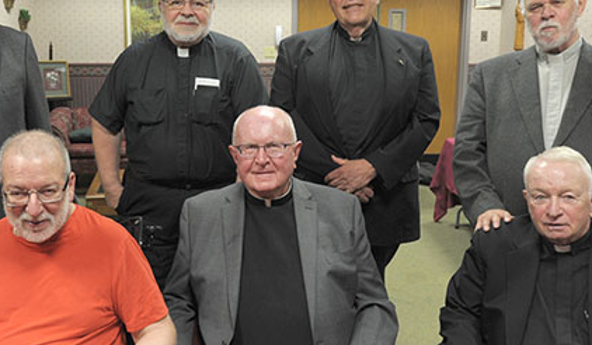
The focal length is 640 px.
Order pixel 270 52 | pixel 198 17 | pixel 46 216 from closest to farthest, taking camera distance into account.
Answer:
pixel 46 216 < pixel 198 17 < pixel 270 52

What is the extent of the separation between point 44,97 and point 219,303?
3.51ft

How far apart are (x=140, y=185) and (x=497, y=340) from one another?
4.49 ft

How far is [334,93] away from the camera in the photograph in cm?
236

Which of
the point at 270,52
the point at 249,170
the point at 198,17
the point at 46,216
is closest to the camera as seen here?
the point at 46,216

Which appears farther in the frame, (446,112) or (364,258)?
(446,112)

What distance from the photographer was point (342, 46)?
2395 millimetres

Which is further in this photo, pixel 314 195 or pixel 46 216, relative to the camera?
pixel 314 195

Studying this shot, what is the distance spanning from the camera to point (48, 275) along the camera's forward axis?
1.53 meters

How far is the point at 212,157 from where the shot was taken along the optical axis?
7.76ft

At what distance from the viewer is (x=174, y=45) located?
7.99 feet

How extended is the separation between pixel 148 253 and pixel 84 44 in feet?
18.5

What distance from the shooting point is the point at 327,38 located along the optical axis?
240 centimetres

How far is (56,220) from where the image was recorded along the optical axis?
1526 mm

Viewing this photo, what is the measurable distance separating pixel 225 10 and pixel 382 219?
218 inches

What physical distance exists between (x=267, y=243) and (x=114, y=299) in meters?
0.44

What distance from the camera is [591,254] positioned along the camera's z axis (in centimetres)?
169

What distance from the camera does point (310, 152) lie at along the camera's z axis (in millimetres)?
2364

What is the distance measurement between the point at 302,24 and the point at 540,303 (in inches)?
246

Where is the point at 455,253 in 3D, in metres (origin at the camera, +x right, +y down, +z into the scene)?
(1.12, 0.57, 4.57)

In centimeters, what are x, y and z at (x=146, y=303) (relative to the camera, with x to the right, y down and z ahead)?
(-37, 32, 158)

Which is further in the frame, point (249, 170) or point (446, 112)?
point (446, 112)

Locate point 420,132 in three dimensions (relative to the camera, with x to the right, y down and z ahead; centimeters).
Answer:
(46, -15, 239)
